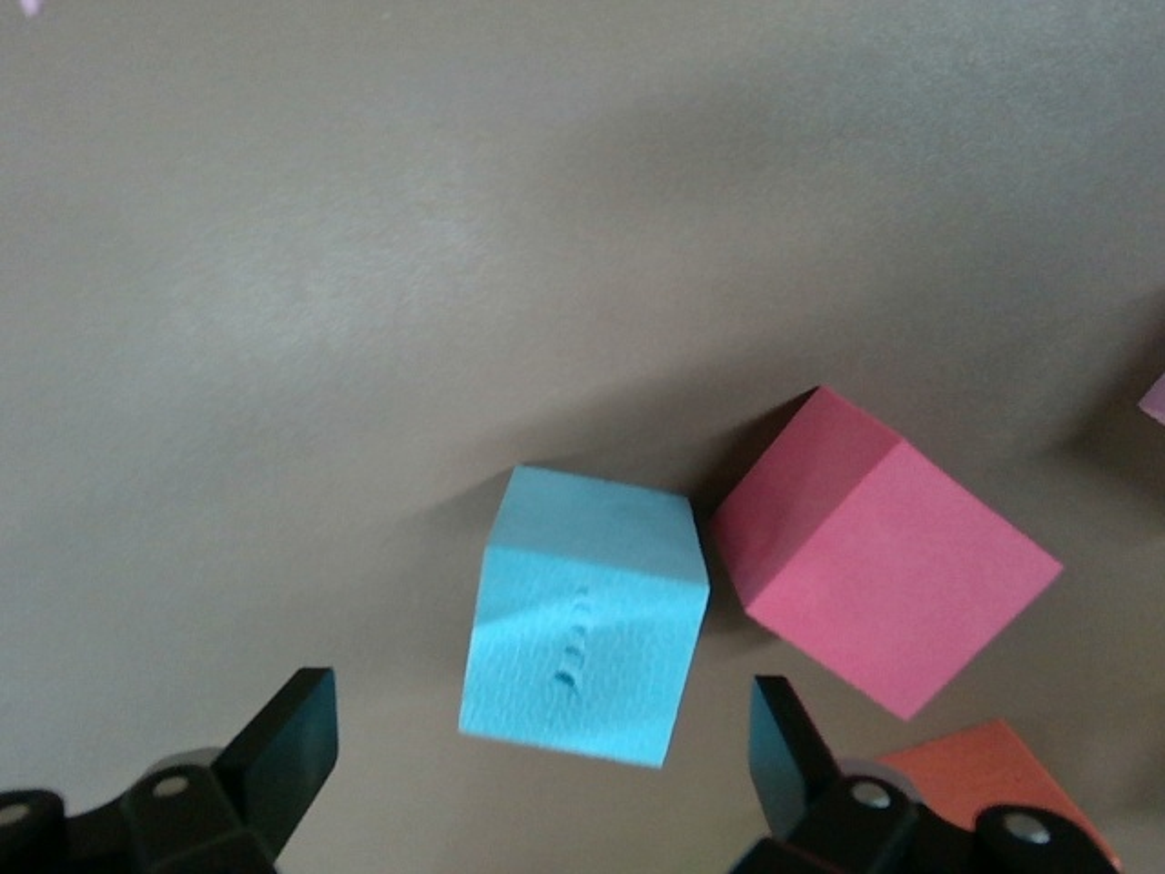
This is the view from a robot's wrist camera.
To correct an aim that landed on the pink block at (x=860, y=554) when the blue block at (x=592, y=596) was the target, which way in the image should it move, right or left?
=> left
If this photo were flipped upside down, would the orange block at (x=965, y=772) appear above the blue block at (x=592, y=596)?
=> yes
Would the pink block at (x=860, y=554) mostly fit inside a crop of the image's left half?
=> no
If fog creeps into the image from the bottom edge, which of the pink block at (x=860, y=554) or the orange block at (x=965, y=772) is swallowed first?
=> the orange block
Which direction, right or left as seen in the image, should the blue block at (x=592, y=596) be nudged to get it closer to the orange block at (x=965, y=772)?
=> right
